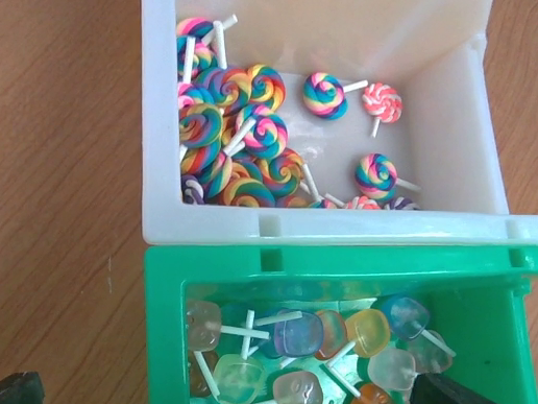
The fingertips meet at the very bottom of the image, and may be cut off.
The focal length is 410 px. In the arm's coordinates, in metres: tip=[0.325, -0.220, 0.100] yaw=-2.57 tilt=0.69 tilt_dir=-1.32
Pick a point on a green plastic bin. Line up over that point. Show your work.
Green plastic bin: pixel (274, 277)
Going straight down, the gripper lands at: (182, 375)
Error right in the picture ≈ 0.016 m
Error up in the picture ≈ 0.031 m
Picture right, in the arm's axes = (cos(yaw), sin(yaw)) = (cos(-2.57), sin(-2.57)) = (-0.841, -0.541)
Picture up, in the arm's axes = (-sin(yaw), cos(yaw)) = (0.541, -0.841)
Move = error right * picture right + error up * picture up = 0.016 * (-0.841, -0.541) + 0.031 * (0.541, -0.841) = (0.003, -0.035) m
New position = tip + move = (0.325, -0.220) + (0.003, -0.035) = (0.328, -0.255) m
Length of the move = sqrt(0.003^2 + (-0.035)^2) = 0.035 m
Lined up before the move (within 0.02 m)? 0.035 >= 0.02, so no
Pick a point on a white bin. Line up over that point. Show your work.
White bin: pixel (415, 46)
Going straight down, the gripper lands at: (182, 375)
Error right in the picture ≈ 0.111 m
Error up in the picture ≈ 0.158 m
Picture right, in the arm's axes = (cos(yaw), sin(yaw)) = (cos(-2.57), sin(-2.57)) = (-0.841, -0.541)
Picture up, in the arm's axes = (-sin(yaw), cos(yaw)) = (0.541, -0.841)
Move = error right * picture right + error up * picture up = 0.111 * (-0.841, -0.541) + 0.158 * (0.541, -0.841) = (-0.008, -0.193) m
New position = tip + move = (0.325, -0.220) + (-0.008, -0.193) = (0.317, -0.413) m
Length of the move = sqrt((-0.008)^2 + (-0.193)^2) = 0.193 m
Lined up before the move (within 0.02 m)? 0.193 >= 0.02, so no
